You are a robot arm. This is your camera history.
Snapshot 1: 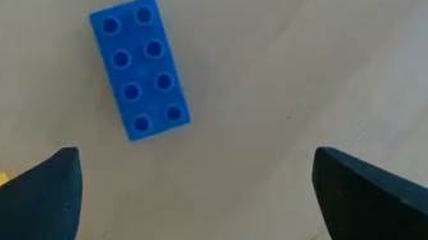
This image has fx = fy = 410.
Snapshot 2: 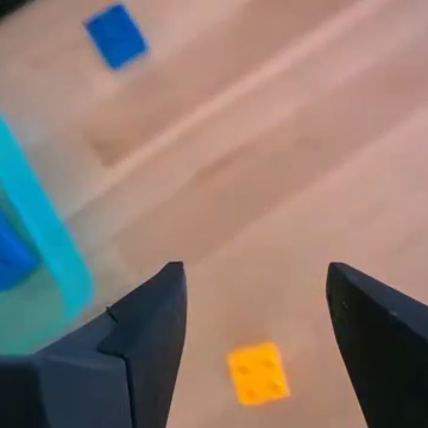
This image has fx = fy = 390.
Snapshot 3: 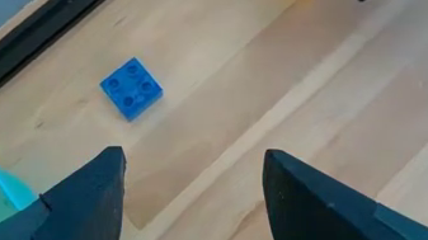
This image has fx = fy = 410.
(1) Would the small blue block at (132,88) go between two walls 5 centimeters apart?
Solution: Yes
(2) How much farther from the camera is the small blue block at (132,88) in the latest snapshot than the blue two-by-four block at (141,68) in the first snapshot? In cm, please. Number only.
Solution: 9.6
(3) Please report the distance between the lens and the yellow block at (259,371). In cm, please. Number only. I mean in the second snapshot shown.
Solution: 25.7
